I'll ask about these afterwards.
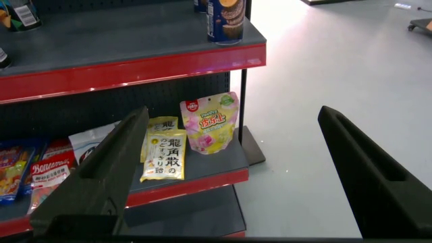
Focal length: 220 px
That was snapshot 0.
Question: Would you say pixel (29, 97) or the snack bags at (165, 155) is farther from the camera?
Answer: snack bags at (165, 155)

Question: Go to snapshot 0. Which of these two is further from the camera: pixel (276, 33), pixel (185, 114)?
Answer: pixel (276, 33)

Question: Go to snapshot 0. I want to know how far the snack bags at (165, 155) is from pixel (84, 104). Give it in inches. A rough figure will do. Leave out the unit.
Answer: 14

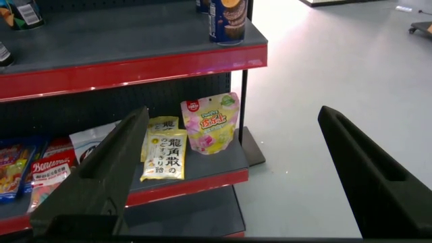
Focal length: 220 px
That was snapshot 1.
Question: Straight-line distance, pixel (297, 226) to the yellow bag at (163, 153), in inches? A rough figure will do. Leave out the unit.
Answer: 33

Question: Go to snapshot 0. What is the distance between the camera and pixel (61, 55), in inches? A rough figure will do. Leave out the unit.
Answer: 15

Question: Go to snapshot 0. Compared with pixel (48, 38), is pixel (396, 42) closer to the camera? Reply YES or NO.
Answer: NO

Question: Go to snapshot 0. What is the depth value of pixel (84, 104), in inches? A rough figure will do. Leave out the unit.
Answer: 30

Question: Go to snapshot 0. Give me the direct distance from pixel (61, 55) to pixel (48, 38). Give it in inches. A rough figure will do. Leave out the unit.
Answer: 4

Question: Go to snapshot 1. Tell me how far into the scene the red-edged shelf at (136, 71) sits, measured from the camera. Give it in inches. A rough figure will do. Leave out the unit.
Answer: 15

